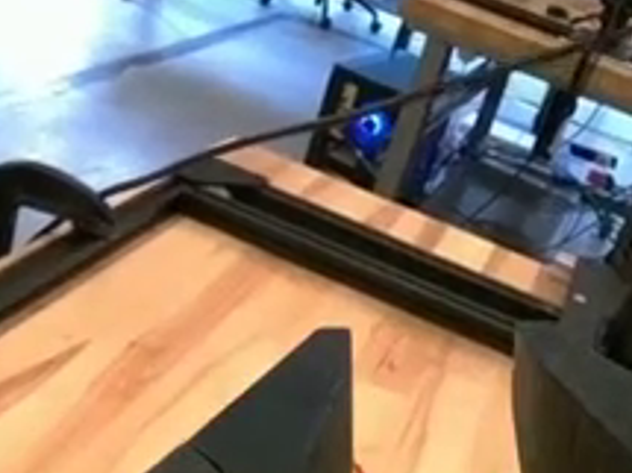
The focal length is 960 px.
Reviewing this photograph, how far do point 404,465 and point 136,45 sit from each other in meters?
3.625

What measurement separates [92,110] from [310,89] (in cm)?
116.3

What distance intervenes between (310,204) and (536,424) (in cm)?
70.0

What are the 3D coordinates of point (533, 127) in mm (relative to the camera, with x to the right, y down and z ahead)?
(823, -412, 3558)

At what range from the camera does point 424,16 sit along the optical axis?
1946mm

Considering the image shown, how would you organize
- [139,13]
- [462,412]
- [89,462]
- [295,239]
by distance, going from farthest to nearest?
[139,13] > [295,239] > [462,412] > [89,462]

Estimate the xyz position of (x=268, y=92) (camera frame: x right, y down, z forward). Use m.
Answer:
(-0.191, -0.596, 3.927)

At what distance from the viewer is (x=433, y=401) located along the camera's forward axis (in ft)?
2.019

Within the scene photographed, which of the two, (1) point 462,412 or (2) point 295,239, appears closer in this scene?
(1) point 462,412

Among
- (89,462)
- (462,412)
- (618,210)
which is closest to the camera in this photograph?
(89,462)

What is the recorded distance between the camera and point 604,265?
0.791 meters

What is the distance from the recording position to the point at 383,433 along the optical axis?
568 mm

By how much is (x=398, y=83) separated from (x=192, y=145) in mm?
856

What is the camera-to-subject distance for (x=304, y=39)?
15.520ft

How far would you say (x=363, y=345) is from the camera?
2.141 feet

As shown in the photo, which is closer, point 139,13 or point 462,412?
point 462,412

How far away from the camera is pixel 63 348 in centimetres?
55.7

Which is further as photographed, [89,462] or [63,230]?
[63,230]

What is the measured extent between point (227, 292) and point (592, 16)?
1833mm

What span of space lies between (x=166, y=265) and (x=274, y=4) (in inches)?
184.86

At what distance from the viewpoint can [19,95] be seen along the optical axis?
10.431 ft

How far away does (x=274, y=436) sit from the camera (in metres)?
0.077

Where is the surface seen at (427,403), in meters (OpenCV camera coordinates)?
(0.072, 0.106, 0.610)
